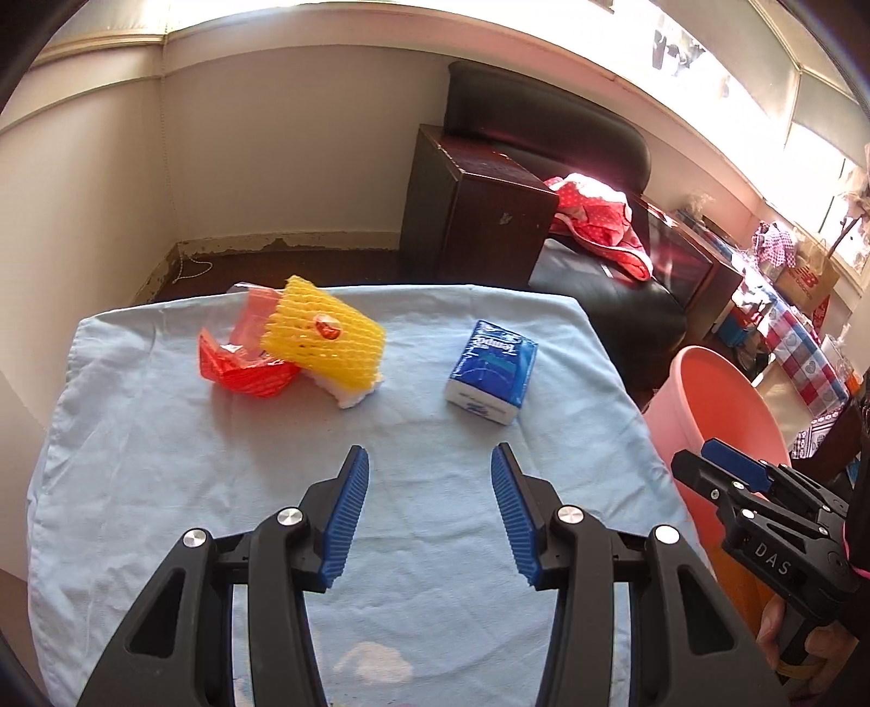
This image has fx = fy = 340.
the blue tissue pack_width - 5.2 centimeters
larger camera distance the light blue cloth or the blue tissue pack - The blue tissue pack
the red wrapper depth - 18.2 centimeters
